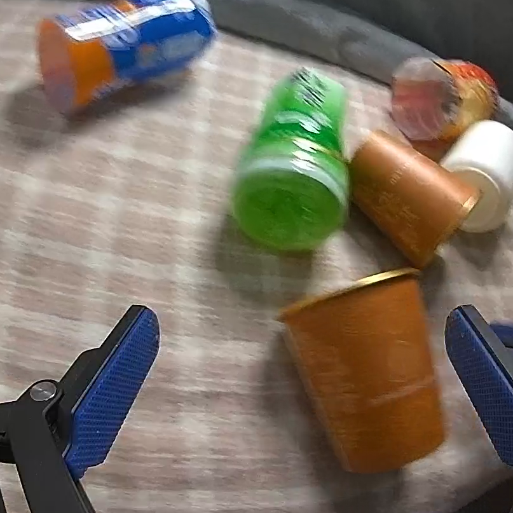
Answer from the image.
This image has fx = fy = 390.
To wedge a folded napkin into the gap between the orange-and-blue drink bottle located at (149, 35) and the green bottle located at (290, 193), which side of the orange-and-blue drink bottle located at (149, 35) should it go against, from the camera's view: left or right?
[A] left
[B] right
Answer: B
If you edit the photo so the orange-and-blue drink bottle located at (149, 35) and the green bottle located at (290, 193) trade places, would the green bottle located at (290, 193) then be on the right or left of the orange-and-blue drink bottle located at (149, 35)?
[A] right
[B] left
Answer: B
